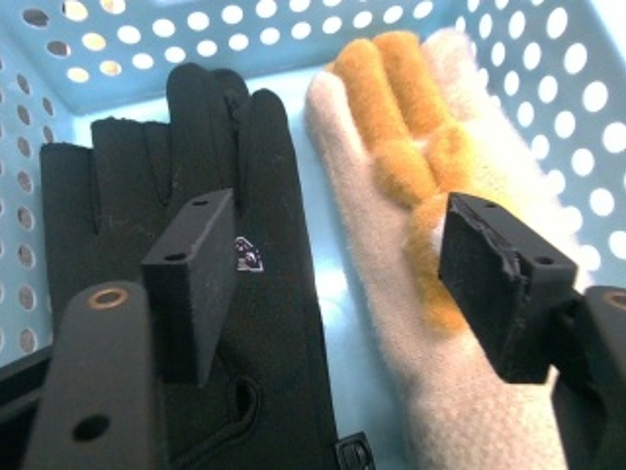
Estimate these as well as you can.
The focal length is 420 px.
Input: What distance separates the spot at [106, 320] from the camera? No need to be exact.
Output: Around 3 in.
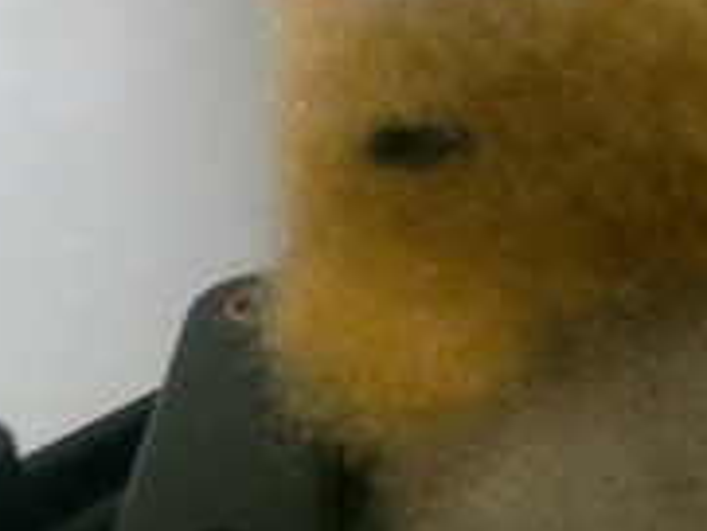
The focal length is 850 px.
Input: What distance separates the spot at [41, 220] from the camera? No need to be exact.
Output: Around 6 in.
